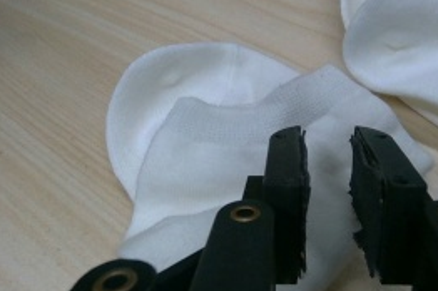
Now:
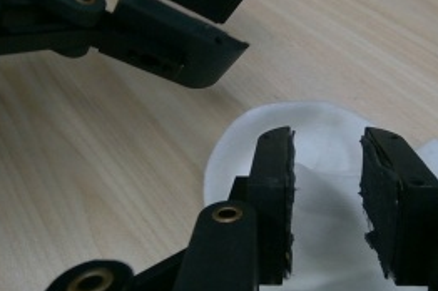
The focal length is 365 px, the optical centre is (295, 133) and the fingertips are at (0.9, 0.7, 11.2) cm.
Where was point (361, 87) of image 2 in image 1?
[105, 73]
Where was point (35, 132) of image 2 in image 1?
out of view
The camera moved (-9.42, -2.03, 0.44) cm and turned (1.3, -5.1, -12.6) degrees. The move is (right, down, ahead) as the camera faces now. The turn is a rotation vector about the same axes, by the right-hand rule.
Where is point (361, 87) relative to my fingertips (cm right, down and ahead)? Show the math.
In image 1: (105, 73)
Lens distortion: small
Without the rotation = (105, 73) rotated by (-1.3, 5.1, 12.6) degrees = (161, 49)
Disparity in x = 161 − 361 = -200 px
Pixels from centre = 161 − 295 = -134 px
Depth = (focal length × move right − pixels from centre × move ahead) / disparity = (365 × (-9.42) − (-134) × 0.44) / (-200) = (-3438.3 − (-58.96)) / (-200) = -3379.34 / (-200) = 16.9 cm
Right of the camera = (x − centre x) × depth / focal length = (361 − 295) × 16.9 / 365 = 3.1 cm
Down from the camera = (y − centre y) × depth / focal length = (87 − 133) × 16.9 / 365 = -2.1 cm
Offset = (right, down, depth) − fingertips = (3.1, -2.1, 16.9) − (0.9, 0.7, 11.2) = (2.2, -2.8, 5.7) cm
Would closing now pinch that exact spot? no
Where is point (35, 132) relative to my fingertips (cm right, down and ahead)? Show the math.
In image 1: out of view, so can't triangulate
Depth by eye ≈ 15.7 cm
Right of the camera = (x − centre x) × depth / focal length = (35 − 295) × 15.7 / 365 = -11.2 cm
Down from the camera = (y − centre y) × depth / focal length = (132 − 133) × 15.7 / 365 = 0.0 cm
Offset = (right, down, depth) − fingertips = (-11.2, 0.0, 15.7) − (0.9, 0.7, 11.2) = (-12.1, -0.7, 4.5) cm
Would closing now pinch that exact spot? no
